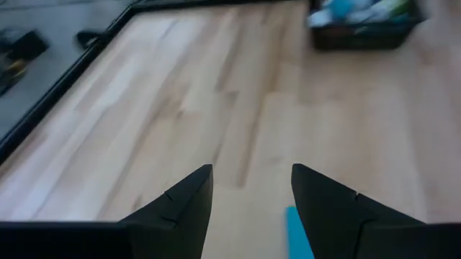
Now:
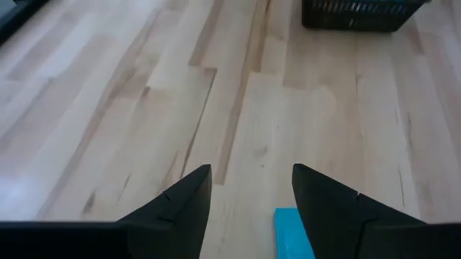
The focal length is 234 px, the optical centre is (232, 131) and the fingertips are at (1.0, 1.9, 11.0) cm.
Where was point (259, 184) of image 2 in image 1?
[273, 188]
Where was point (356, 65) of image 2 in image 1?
[363, 80]
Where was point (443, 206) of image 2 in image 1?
[448, 206]
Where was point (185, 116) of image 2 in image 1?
[211, 133]
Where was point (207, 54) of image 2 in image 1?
[230, 80]
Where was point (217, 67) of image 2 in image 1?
[239, 90]
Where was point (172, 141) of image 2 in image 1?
[201, 153]
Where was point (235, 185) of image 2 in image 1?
[252, 189]
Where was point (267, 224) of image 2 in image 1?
[279, 222]
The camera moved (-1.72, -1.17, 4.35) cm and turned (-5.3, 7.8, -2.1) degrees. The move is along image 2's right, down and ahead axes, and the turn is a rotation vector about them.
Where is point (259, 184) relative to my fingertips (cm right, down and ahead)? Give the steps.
Match in image 1: (273, 188)
Lens distortion: small
Corrected for the turn = (273, 188) rotated by (5.3, -7.8, 2.1) degrees = (239, 166)
Parallax in x = 239 - 259 = -20 px
Pixels from centre = 239 - 232 = 7 px
Depth = (focal length * move right - pixels from centre * move ahead) / parallax = (234 * (-1.72) - 7 * 4.35) / (-20) = (-402.48 - 30.45) / (-20) = -432.93 / (-20) = 21.6 cm
Right of the camera = (x - centre x) * depth / focal length = (259 - 232) * 21.6 / 234 = 2.5 cm
Down from the camera = (y - centre y) * depth / focal length = (184 - 131) * 21.6 / 234 = 4.9 cm
From the fingertips = (right, down, depth) - fingertips = (2.5, 4.9, 21.6) - (1.0, 1.9, 11.0) = (1.5, 3.0, 10.6) cm
Between the fingers? no
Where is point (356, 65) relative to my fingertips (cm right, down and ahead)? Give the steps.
Match in image 1: (363, 80)
Lens distortion: small
Corrected for the turn = (363, 80) rotated by (5.3, -7.8, 2.1) degrees = (328, 65)
Parallax in x = 328 - 356 = -28 px
Pixels from centre = 328 - 232 = 96 px
Depth = (focal length * move right - pixels from centre * move ahead) / parallax = (234 * (-1.72) - 96 * 4.35) / (-28) = (-402.48 - 417.6) / (-28) = -820.08 / (-28) = 29.3 cm
Right of the camera ~ 15.7 cm
Down from the camera ~ -8.3 cm
From the fingertips = (right, down, depth) - fingertips = (15.7, -8.3, 29.3) - (1.0, 1.9, 11.0) = (14.7, -10.2, 18.3) cm
Between the fingers? no
